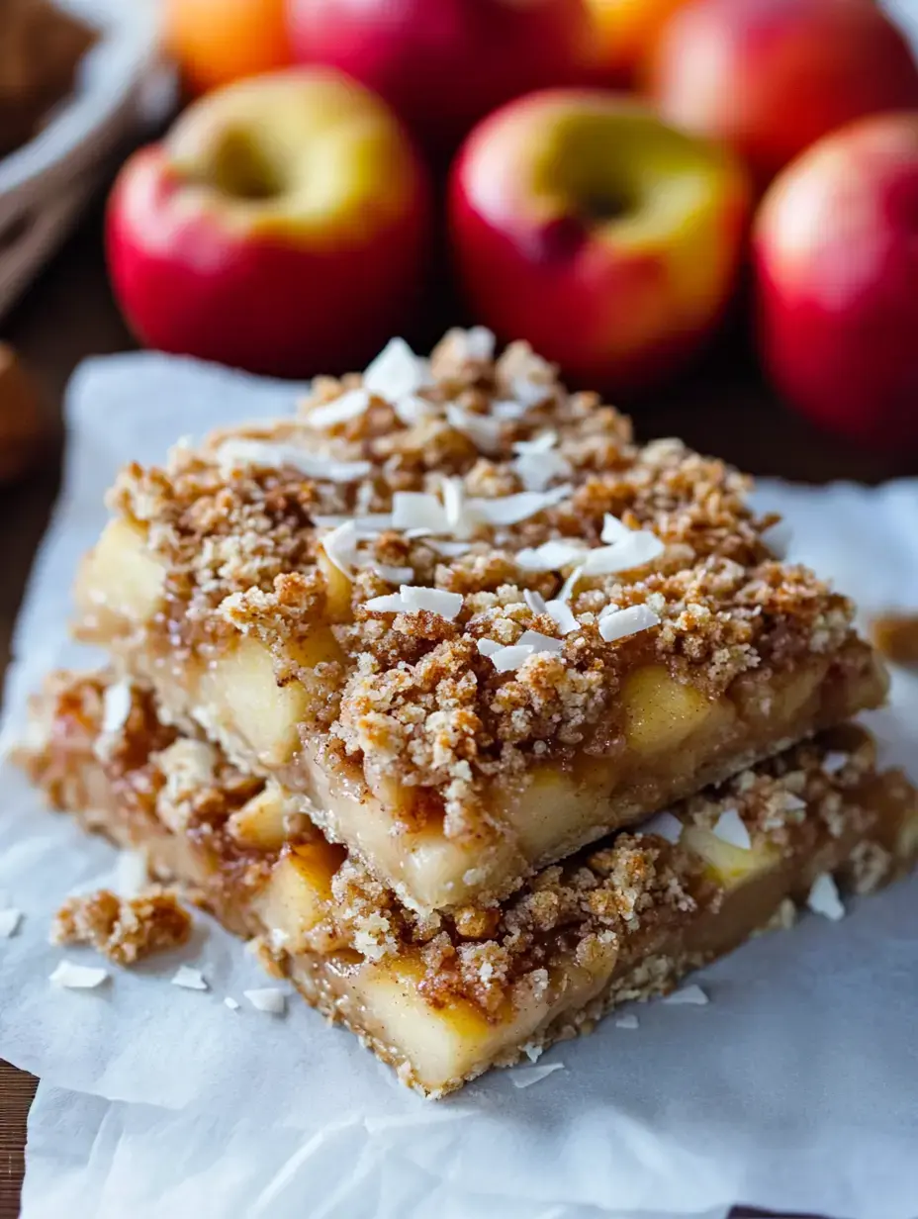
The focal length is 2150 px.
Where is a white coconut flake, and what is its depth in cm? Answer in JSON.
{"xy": [289, 457], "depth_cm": 33.6}
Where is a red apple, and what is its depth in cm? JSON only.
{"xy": [273, 227], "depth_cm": 43.5}
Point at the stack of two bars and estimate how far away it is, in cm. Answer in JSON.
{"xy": [468, 707], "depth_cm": 29.2}
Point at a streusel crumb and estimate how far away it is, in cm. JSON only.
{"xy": [124, 924], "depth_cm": 31.9}
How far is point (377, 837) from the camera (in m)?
0.29
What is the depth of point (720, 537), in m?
0.33
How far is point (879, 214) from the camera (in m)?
0.43
